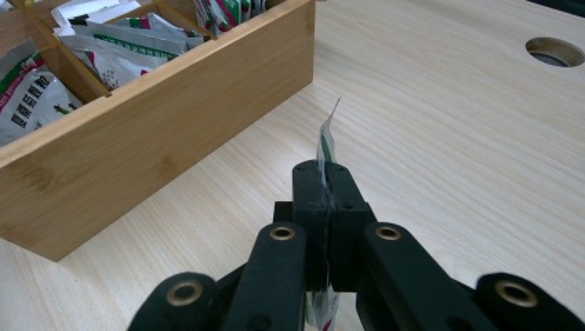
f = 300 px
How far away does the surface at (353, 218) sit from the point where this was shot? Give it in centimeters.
7.8 cm
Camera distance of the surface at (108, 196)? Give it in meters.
0.179 m
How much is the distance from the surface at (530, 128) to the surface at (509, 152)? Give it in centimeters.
3.4 cm
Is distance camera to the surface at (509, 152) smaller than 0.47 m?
yes
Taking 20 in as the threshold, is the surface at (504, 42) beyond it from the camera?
no
